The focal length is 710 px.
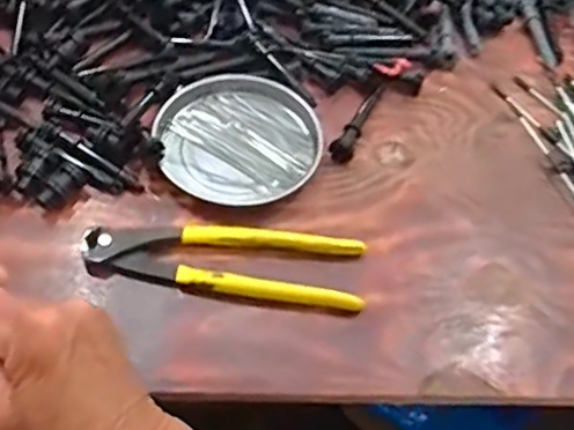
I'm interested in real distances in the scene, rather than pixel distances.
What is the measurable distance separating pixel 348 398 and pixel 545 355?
14.6 cm

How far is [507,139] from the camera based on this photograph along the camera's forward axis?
61.7cm

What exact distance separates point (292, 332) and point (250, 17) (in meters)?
0.311

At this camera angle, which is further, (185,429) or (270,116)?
(270,116)

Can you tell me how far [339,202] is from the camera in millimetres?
570

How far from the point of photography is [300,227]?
553 mm

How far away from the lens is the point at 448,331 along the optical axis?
1.675 ft

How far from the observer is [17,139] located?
1.842ft

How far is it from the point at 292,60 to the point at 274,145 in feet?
0.298

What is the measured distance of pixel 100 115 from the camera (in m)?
0.578

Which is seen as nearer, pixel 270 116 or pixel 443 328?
pixel 443 328

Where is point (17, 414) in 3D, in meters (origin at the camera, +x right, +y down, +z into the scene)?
(-0.114, 0.085, 0.297)

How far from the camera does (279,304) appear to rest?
51.5 cm

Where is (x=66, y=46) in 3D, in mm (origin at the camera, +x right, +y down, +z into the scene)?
(-195, -149, 620)

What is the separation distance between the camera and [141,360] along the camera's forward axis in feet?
1.575

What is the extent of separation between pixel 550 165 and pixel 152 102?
1.106ft

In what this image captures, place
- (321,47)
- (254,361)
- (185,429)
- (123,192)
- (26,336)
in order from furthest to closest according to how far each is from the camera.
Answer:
(321,47), (123,192), (254,361), (185,429), (26,336)

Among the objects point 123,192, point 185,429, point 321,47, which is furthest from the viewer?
point 321,47

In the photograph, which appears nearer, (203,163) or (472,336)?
(472,336)

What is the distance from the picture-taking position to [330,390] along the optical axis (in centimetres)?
48.6

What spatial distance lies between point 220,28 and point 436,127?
216 mm

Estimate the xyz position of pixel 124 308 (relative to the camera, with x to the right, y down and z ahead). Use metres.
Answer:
(-0.115, 0.066, 0.498)

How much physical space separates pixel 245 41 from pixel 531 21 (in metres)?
0.283
